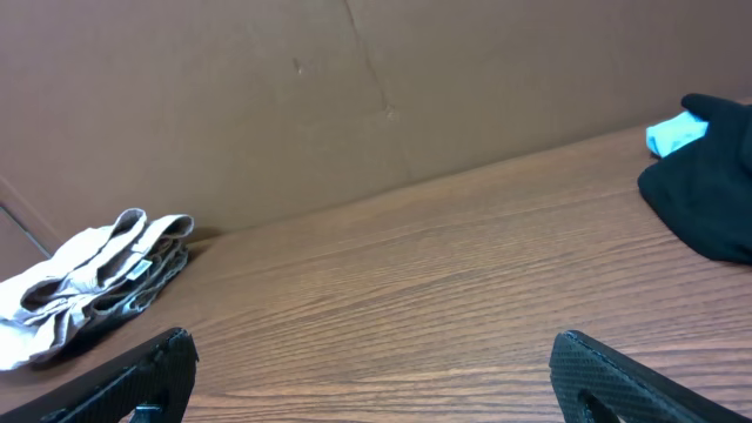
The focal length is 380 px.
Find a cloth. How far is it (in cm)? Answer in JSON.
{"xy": [675, 133], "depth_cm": 44.0}
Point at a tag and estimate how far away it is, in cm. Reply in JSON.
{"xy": [145, 263], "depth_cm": 60.3}
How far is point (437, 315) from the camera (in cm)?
36.0
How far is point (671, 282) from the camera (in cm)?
29.8
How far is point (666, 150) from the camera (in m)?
0.43
